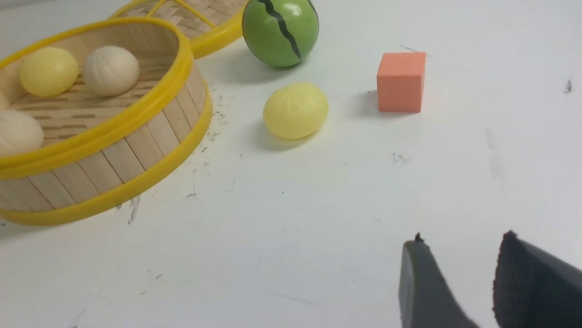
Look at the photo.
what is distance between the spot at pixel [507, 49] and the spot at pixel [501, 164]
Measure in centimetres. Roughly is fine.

14 cm.

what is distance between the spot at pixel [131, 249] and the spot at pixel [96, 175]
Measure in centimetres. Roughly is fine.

6 cm.

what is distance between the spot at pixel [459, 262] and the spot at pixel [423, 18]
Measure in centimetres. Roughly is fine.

29 cm.

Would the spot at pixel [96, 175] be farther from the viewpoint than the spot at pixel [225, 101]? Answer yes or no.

No.

